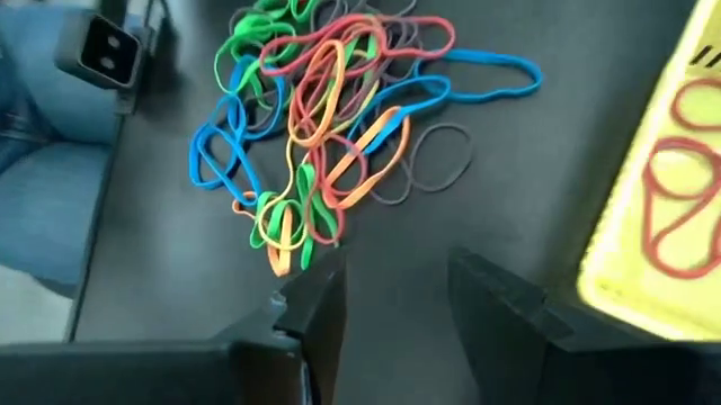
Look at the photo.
Depth reading at the point at (373, 98)?
[1] 44.0cm [2] 24.0cm [3] 80.8cm
Answer: [2] 24.0cm
How far is the point at (197, 18) beyond the yellow basket @ (665, 203) as seen from the camera?
[1] 11.6cm [2] 22.3cm
Answer: [1] 11.6cm
The point at (690, 200) and the point at (202, 189): which one is nearer to the camera?
[1] the point at (690, 200) [2] the point at (202, 189)
Answer: [1] the point at (690, 200)
depth from camera for the point at (521, 160)
[1] 21.6cm [2] 32.0cm
Answer: [1] 21.6cm
the depth at the point at (302, 152)?
[1] 2.6cm [2] 5.5cm [3] 11.9cm [4] 25.6cm
Answer: [4] 25.6cm
From where this photo was taken, how far away is the point at (445, 230)?
[1] 48.7cm [2] 22.2cm
Answer: [2] 22.2cm
